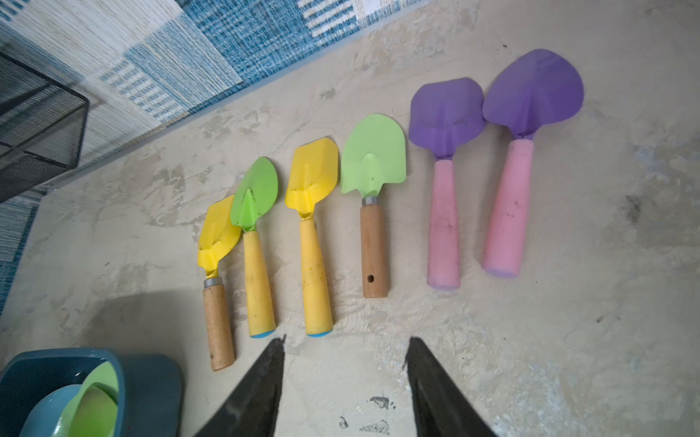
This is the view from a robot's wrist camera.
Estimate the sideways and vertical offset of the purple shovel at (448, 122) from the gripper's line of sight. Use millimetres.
right by 91, up by 60
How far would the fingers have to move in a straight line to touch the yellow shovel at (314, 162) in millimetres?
210
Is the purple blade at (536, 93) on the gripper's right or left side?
right
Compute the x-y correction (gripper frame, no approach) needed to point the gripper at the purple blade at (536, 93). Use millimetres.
right by 156, up by 83
